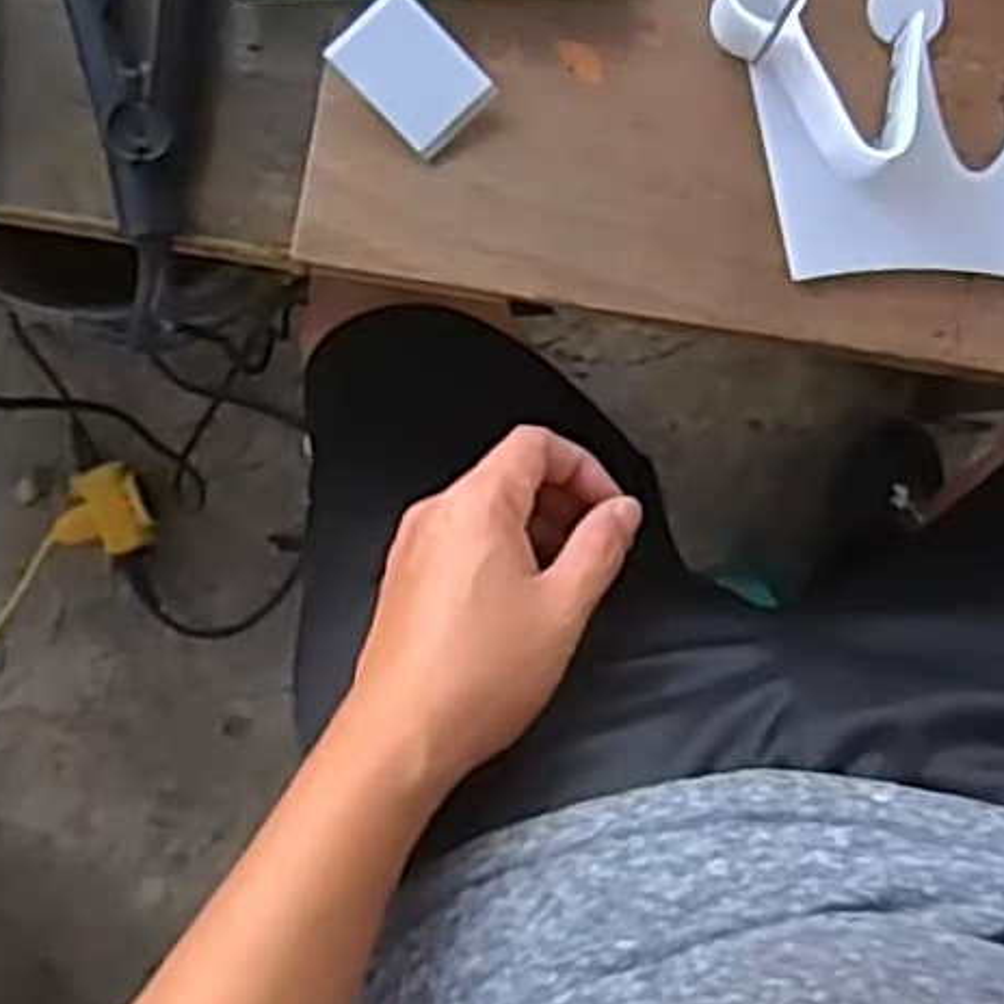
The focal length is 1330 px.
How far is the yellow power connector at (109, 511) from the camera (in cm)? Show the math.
Opposite edges: (51, 526), (155, 526)
Physical size ≈ 9.2 cm
Apparent size = 155 - 51 = 104 px
Depth = focal length × physical size / apparent size = 1330 × 9.2 / 104 = 117.7 cm
